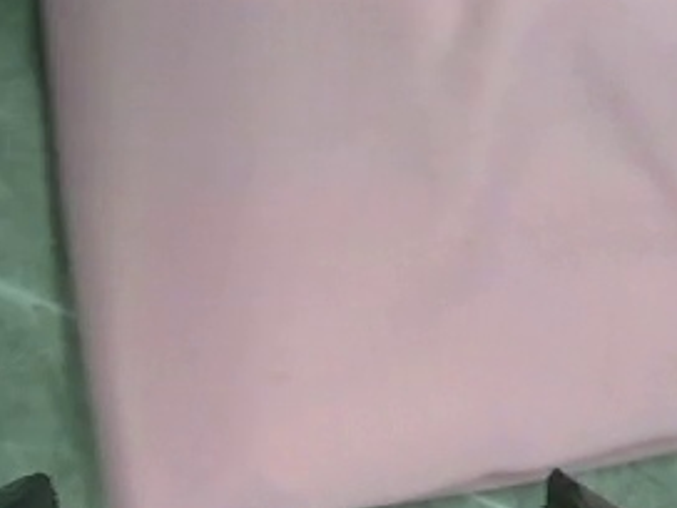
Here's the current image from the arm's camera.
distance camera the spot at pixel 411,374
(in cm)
26.2 cm
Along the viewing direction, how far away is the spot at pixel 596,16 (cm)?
28.2 cm
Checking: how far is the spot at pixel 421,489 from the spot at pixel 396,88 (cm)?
10.8 cm
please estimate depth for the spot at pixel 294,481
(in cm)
24.0 cm
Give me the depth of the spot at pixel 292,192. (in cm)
26.0 cm
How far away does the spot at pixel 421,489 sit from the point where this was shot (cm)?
25.3 cm
